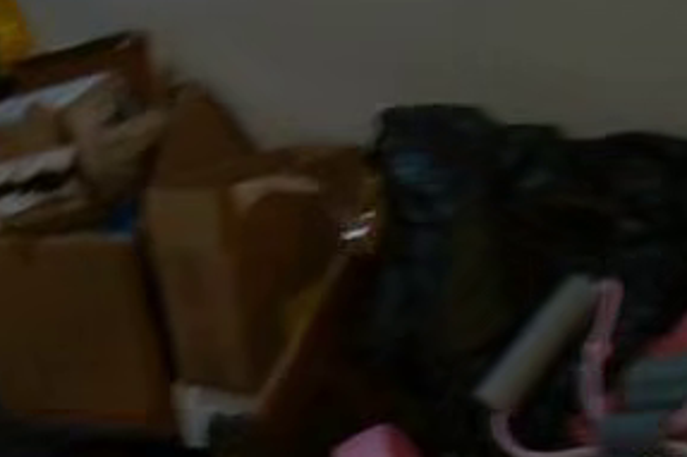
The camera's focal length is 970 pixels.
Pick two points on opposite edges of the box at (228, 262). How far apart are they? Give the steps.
Real size ≈ 24.9 cm
Edges: (186, 378), (269, 151)
Size in the image = sqrt((269 - 186)^2 + (378 - 151)^2) = 242 px
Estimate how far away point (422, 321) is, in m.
0.68
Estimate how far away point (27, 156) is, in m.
0.97
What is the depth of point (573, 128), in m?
0.77
